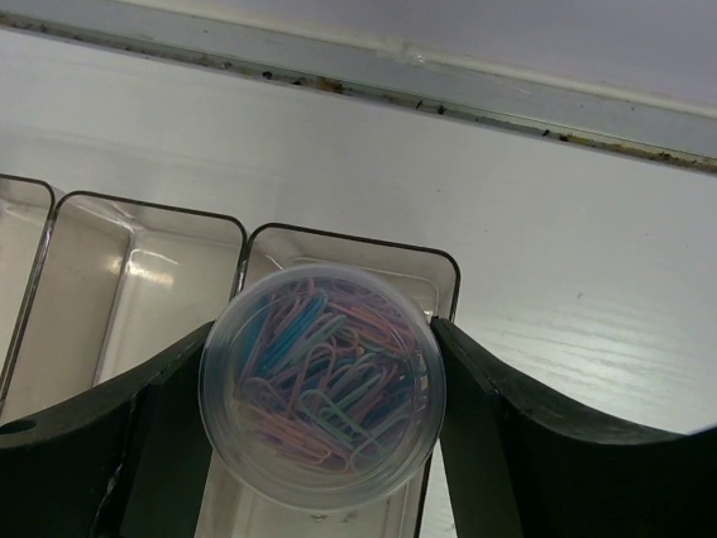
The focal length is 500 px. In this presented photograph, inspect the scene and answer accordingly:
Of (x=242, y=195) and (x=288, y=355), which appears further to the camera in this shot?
(x=242, y=195)

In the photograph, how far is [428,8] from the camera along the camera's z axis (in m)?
0.237

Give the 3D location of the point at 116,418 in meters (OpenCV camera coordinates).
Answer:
(-0.039, 0.024, 0.078)

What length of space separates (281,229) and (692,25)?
0.619 ft

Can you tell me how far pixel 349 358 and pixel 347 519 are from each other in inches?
5.13

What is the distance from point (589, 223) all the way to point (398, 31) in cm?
13.7

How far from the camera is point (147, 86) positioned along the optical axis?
0.263 metres

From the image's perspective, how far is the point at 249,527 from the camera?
21.8cm

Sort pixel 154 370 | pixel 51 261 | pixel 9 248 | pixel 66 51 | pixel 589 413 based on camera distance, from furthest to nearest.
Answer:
pixel 66 51 → pixel 9 248 → pixel 51 261 → pixel 154 370 → pixel 589 413

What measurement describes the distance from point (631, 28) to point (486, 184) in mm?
89

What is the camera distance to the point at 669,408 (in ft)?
0.715

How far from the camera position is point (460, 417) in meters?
0.111

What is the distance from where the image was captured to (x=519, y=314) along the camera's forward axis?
0.229 meters

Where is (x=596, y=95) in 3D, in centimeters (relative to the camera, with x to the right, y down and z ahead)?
(12.4, -9.0, 26.1)

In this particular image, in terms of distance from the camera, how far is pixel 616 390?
0.723 feet

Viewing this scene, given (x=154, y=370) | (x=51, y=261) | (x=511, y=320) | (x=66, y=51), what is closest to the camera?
(x=154, y=370)

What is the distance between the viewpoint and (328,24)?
0.882ft

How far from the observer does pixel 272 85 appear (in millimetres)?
261

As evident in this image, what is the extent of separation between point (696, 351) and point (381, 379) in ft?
0.577

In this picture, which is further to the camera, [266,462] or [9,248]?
[9,248]

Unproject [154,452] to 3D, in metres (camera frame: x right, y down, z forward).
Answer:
(-0.038, 0.034, 0.092)

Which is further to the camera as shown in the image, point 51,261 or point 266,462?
point 51,261

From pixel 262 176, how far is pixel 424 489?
0.535 feet
